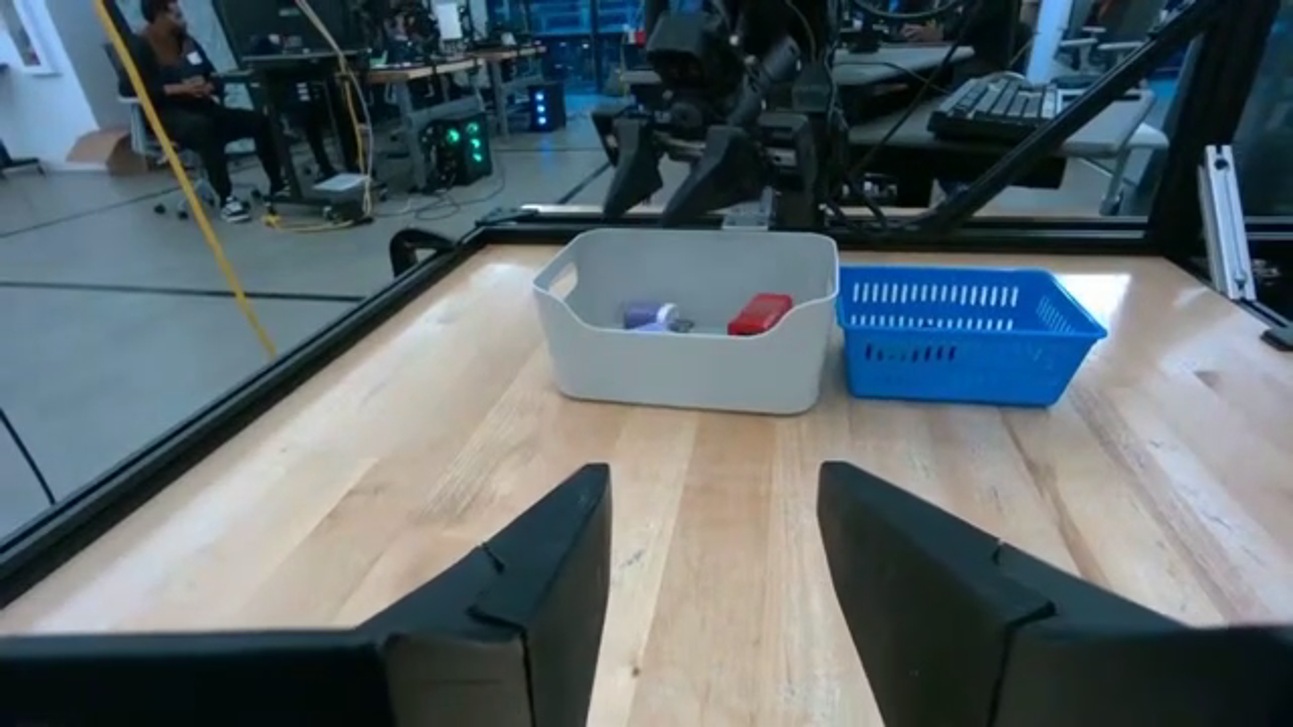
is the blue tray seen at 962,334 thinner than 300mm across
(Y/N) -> Y.
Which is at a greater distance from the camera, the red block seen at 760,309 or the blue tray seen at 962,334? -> The red block.
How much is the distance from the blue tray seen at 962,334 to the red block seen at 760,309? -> 5.0in.
